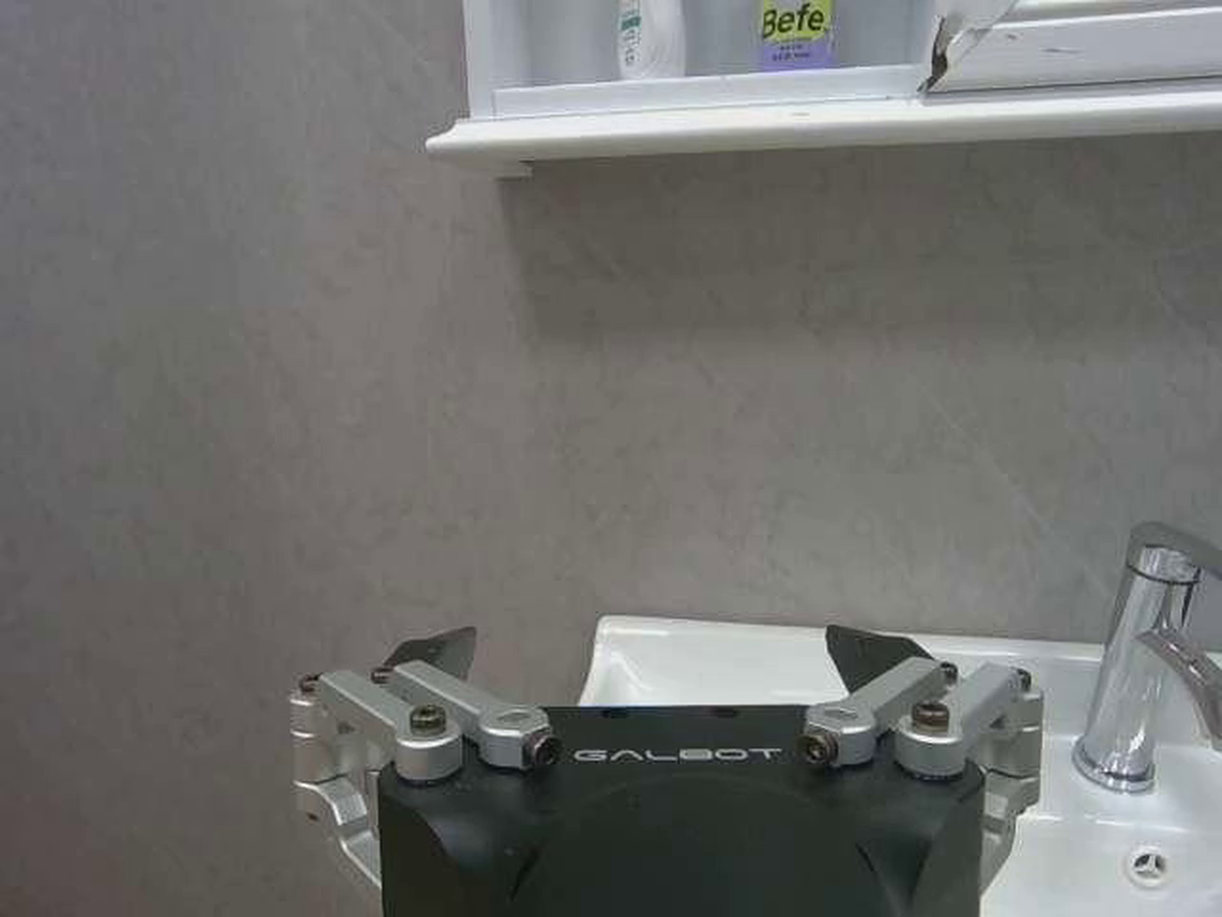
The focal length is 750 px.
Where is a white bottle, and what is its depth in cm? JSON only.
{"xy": [652, 29], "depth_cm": 45.6}
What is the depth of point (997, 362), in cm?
54.4
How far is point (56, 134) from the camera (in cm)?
62.9
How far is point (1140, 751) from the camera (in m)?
0.519
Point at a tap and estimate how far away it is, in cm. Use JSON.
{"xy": [1148, 644], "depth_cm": 48.3}
